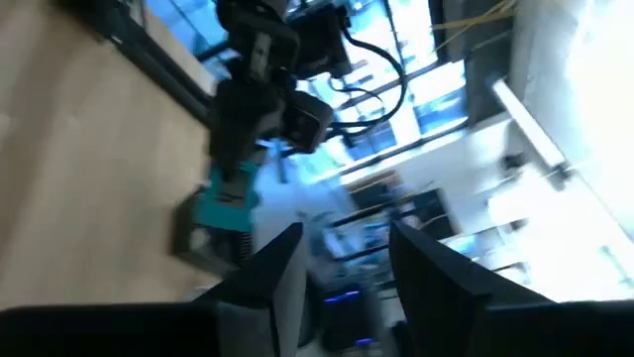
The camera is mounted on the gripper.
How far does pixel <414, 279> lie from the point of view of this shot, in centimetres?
8.3 centimetres.
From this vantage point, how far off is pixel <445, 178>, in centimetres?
464.4 centimetres.
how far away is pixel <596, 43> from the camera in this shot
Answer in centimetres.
277.3 centimetres.
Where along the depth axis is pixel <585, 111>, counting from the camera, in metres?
3.134 metres.
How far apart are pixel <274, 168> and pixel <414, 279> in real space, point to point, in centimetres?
325.8 centimetres.
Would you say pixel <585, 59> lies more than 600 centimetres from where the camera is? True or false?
False.
